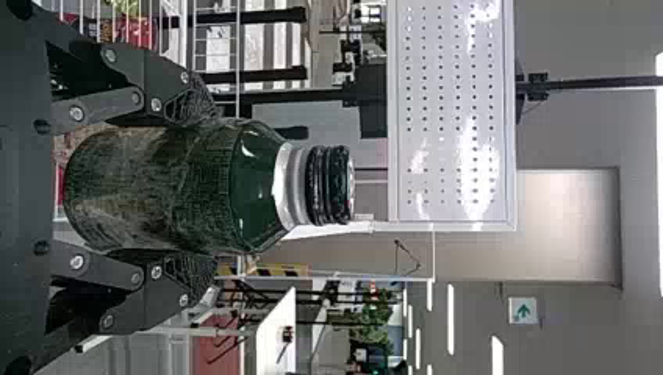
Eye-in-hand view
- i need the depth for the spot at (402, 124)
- 52.3 cm
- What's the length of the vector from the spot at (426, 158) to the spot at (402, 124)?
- 6.4 cm
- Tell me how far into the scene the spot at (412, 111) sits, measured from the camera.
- 52.4 cm
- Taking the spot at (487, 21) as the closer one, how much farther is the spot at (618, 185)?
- 132.2 cm
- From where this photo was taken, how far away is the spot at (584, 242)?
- 182.6 cm
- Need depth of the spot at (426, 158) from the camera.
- 51.5 cm
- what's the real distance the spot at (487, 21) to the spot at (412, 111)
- 19.6 cm
